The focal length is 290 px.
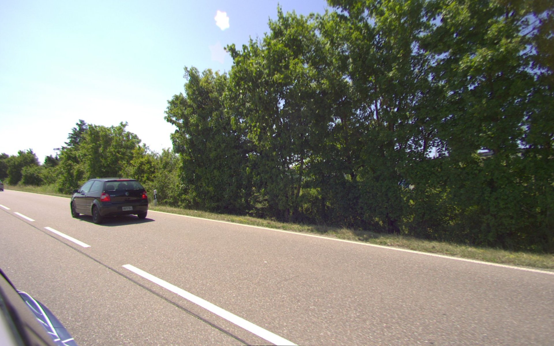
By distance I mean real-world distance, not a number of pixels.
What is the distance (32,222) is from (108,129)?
16439 millimetres

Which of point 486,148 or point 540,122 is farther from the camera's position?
point 486,148

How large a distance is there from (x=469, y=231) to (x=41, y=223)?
42.5ft

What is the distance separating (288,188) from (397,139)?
3991 mm

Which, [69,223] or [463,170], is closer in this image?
[463,170]

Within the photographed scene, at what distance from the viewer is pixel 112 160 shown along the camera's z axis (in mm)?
22152

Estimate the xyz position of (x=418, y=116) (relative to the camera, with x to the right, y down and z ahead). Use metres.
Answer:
(3.77, -1.40, 7.46)

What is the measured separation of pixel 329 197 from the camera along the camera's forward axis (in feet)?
31.0

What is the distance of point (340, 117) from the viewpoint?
31.3 ft

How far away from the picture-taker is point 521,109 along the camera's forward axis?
242 inches

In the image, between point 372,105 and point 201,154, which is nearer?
point 372,105

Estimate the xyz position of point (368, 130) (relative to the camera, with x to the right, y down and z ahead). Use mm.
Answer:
(3195, -1346, 9592)

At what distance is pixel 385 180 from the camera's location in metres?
8.55

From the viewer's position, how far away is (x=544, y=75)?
611 centimetres

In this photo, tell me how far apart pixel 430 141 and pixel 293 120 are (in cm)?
456

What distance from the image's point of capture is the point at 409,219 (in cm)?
785

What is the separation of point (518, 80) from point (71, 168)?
34.9 m

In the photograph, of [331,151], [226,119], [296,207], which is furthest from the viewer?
[226,119]

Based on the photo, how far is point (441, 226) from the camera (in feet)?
25.3

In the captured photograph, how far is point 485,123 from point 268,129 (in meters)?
6.36

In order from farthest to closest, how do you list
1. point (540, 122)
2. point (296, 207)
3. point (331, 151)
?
1. point (296, 207)
2. point (331, 151)
3. point (540, 122)

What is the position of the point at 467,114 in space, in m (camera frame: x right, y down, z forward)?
(4.54, -1.31, 6.72)

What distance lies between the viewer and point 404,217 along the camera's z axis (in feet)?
25.4
